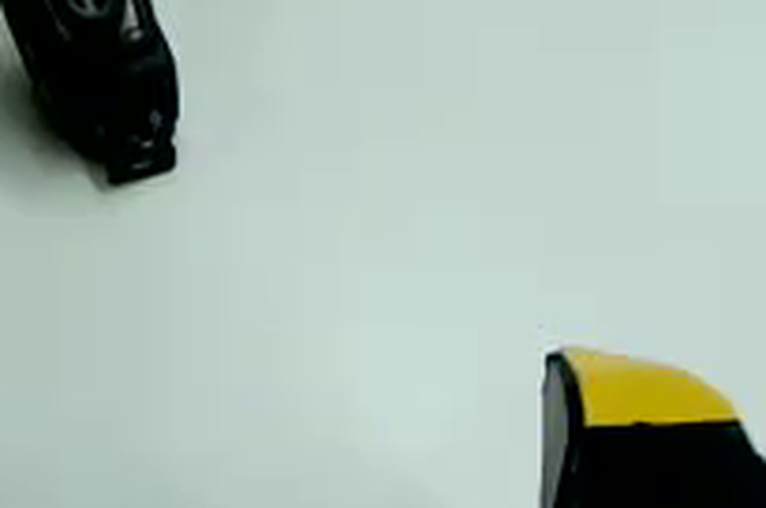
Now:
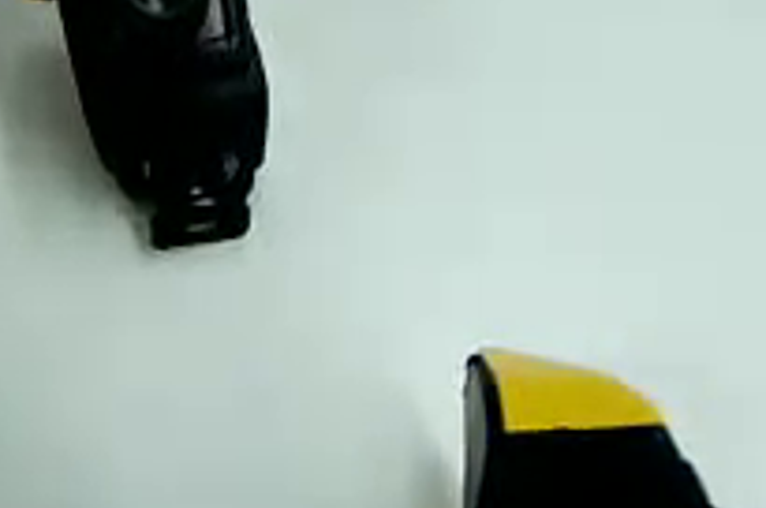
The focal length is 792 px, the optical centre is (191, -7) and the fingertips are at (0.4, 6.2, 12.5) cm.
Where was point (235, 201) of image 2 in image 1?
[163, 143]
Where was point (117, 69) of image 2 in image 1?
[65, 60]
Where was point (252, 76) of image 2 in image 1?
[160, 52]
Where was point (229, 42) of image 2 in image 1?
[142, 31]
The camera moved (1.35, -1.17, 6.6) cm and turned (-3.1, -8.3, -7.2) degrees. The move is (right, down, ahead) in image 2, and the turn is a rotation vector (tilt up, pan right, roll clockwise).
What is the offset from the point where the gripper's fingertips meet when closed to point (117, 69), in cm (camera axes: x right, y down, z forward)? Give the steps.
Match in image 1: (65, 60)
Lens distortion: small
With the camera's turn undone = (65, 60) rotated by (3.1, 8.3, 7.2) degrees = (176, 8)
Disparity in y = 8 - 69 = -61 px
Pixels from centre = 8 - (-7) = 15 px
Depth = (focal length * move down - pixels from centre * move ahead) / disparity = (792 * (-1.17) - 15 * 6.6) / (-61) = (-926.64 - 99) / (-61) = -1025.64 / (-61) = 16.8 cm
Right of the camera = (x - centre x) * depth / focal length = (117 - 191) * 16.8 / 792 = -1.6 cm
Down from the camera = (y - centre y) * depth / focal length = (69 - (-7)) * 16.8 / 792 = 1.6 cm
Offset = (right, down, depth) - fingertips = (-1.6, 1.6, 16.8) - (0.4, 6.2, 12.5) = (-2.0, -4.6, 4.3) cm
Between the fingers? no
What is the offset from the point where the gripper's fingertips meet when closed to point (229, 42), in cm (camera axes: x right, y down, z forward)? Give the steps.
Match in image 1: (142, 31)
Lens distortion: small
With the camera's turn undone = (142, 31) rotated by (3.1, 8.3, 7.2) degrees = (255, -11)
Disparity in y = -11 - 42 = -53 px
Pixels from centre = -11 - (-7) = -4 px
Depth = (focal length * move down - pixels from centre * move ahead) / disparity = (792 * (-1.17) - (-4) * 6.6) / (-53) = (-926.64 - (-26.4)) / (-53) = -900.24 / (-53) = 17.0 cm
Right of the camera = (x - centre x) * depth / focal length = (229 - 191) * 17.0 / 792 = 0.8 cm
Down from the camera = (y - centre y) * depth / focal length = (42 - (-7)) * 17.0 / 792 = 1.1 cm
Offset = (right, down, depth) - fingertips = (0.8, 1.1, 17.0) - (0.4, 6.2, 12.5) = (0.4, -5.1, 4.5) cm
Between the fingers? no
